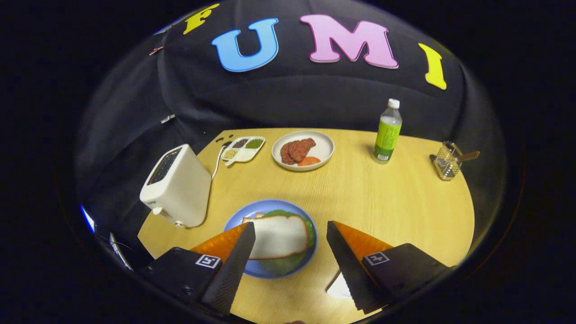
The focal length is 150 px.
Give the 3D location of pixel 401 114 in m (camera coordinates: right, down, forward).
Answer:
(0.505, -0.283, 0.498)

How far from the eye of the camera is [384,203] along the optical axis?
298mm

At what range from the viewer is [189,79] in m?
0.55

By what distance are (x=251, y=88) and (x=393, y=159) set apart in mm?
672

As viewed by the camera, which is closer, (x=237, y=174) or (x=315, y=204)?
(x=315, y=204)

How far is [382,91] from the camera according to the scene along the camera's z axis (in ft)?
1.47

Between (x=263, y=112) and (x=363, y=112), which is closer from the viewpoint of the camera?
(x=363, y=112)

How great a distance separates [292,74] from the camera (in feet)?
1.60

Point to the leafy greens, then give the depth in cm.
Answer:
(285, 264), 22.2 cm

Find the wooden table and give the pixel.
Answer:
(382, 211)

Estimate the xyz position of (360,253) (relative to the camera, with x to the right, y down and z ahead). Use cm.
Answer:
(4.8, 6.9, 7.9)

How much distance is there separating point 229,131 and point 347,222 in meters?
0.77

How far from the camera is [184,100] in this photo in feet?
2.20

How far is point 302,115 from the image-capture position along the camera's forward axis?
0.63 meters

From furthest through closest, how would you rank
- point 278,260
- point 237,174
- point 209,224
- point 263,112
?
point 263,112, point 237,174, point 209,224, point 278,260

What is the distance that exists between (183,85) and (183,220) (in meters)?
0.91

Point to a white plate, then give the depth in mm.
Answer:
(325, 148), 496 mm

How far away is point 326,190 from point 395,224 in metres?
0.20

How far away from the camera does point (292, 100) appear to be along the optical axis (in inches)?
22.89

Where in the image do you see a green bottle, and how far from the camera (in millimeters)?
(387,131), 322 millimeters

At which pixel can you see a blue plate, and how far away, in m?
(238,219), 0.309 m

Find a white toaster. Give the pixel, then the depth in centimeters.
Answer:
(177,185), 26.4 centimeters

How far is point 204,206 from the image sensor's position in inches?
13.96
